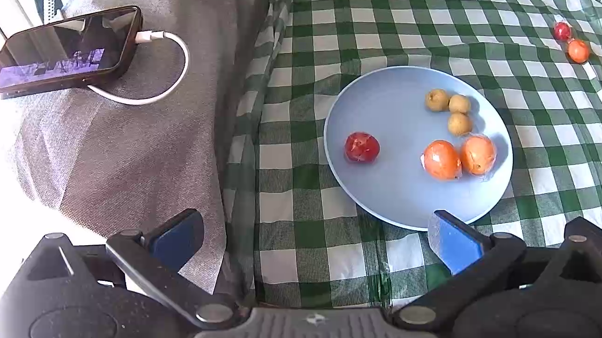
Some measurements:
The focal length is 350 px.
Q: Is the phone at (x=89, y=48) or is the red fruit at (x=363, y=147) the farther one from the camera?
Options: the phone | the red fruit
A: the red fruit
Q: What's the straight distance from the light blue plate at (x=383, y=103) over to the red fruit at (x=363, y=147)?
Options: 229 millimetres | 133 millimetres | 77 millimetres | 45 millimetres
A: 77 millimetres
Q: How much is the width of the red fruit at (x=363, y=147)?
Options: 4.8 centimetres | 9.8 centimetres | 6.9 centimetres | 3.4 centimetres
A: 3.4 centimetres
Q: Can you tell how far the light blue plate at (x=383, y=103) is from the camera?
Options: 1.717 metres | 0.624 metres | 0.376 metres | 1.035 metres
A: 0.376 metres
